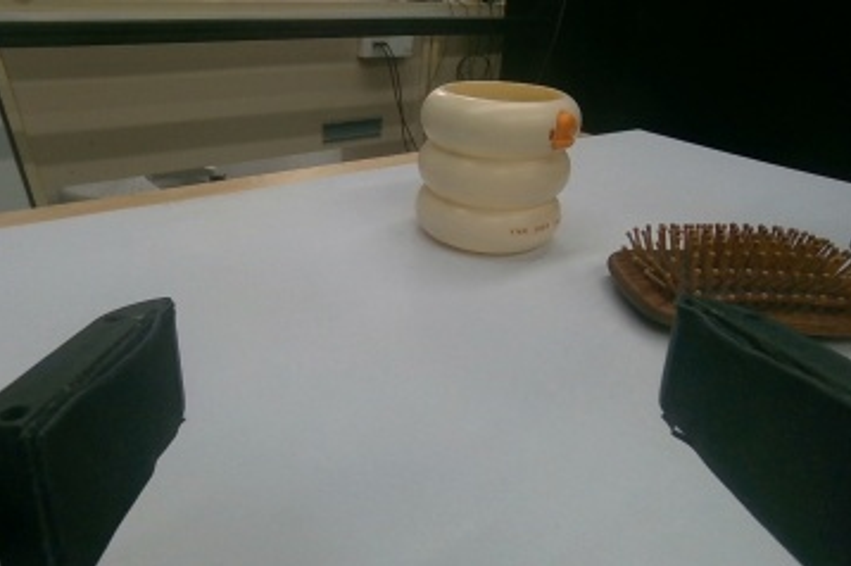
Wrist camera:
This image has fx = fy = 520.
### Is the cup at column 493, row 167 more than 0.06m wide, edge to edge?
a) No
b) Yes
b

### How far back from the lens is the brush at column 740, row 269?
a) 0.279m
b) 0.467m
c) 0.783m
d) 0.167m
a

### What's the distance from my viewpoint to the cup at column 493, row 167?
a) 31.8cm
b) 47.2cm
a

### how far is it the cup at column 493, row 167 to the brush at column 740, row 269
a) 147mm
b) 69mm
a

